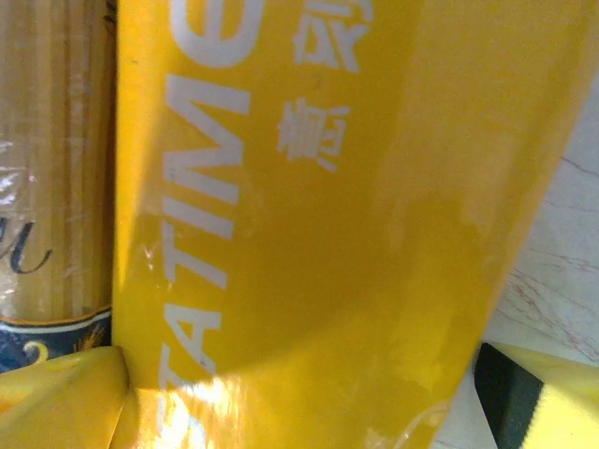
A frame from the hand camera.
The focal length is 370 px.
> Is the surface at 21,155 less than 10cm away from where the picture was taken? (Y/N)
Y
> please estimate depth for the surface at 177,196
Give it in cm.
It's about 6.0cm away.
> Give the 3D distance separating the surface at 455,231 and the surface at 221,306. Give it in cm.
Best guess: 4.3cm.
> Let me know the depth of the surface at 221,306. Give it in cm.
It's 6.7cm away.
> If you measured straight from the surface at 50,123 to the surface at 25,54 with a ruler, what would you get? Give it in cm.
Just about 1.1cm.
> Give me the range from the camera to the surface at 455,231. Give it in cm.
Approximately 6.1cm.
> Kindly provide the distance between the surface at 21,155 and the surface at 66,99. Give it in cm.
The distance is about 1.3cm.
